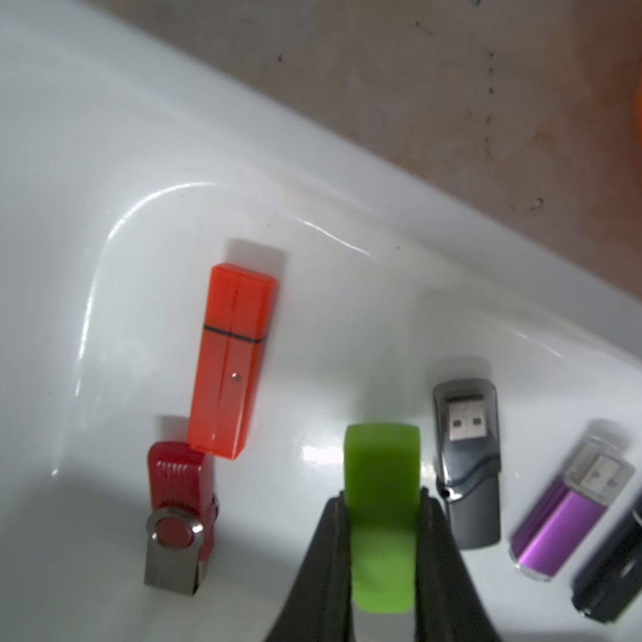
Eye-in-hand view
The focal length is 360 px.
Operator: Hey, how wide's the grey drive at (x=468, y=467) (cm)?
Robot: 2.1 cm.
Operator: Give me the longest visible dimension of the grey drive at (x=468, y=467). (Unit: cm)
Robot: 5.5 cm.
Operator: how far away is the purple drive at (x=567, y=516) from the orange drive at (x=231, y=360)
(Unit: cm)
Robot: 11.9 cm.
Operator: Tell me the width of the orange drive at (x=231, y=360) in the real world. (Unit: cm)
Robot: 1.8 cm.
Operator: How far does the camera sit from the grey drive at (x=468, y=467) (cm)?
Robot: 11.5 cm.
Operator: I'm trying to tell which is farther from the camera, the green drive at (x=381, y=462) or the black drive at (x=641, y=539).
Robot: The black drive.
